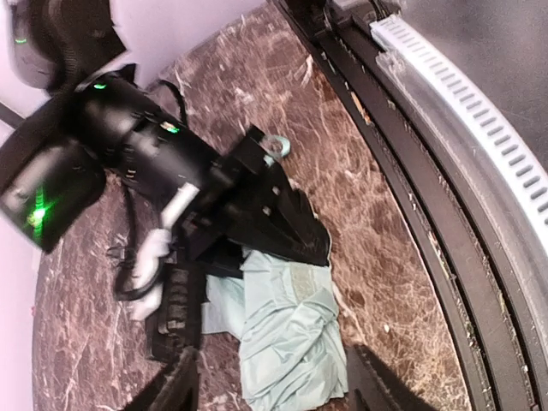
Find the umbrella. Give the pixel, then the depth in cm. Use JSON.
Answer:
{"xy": [295, 329], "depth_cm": 16.3}

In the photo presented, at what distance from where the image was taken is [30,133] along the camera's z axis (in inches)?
4.79

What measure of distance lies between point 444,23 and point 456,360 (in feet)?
1.139

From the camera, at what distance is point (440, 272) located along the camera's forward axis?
18.0cm

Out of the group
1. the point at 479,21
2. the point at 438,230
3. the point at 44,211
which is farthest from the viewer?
the point at 479,21

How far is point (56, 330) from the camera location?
0.393m

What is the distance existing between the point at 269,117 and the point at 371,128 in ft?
0.403

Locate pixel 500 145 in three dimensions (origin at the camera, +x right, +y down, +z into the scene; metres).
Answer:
(0.191, -0.050, 0.184)

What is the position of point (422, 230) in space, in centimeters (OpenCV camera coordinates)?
(11.6, 1.8, 19.9)

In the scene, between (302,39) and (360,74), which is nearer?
(360,74)

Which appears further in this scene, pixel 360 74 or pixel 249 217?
pixel 360 74

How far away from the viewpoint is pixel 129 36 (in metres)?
0.534

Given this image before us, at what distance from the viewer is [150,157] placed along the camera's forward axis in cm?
16.3

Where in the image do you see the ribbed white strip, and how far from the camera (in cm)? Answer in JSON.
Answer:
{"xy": [462, 95], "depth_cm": 21.6}

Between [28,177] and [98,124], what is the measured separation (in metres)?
0.054

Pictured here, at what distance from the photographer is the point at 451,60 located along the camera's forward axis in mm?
235

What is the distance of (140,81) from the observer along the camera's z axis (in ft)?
2.073

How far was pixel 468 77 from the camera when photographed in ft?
0.719

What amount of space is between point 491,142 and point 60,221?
0.310 meters
